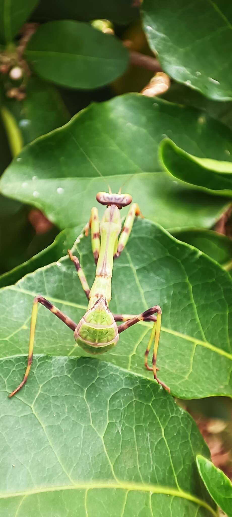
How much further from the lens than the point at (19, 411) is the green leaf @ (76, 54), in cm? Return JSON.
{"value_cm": 3.5}
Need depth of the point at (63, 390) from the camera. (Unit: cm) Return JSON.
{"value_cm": 8.3}
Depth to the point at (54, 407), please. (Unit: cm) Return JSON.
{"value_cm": 8.1}
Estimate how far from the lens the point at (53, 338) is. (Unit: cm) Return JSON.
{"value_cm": 9.3}
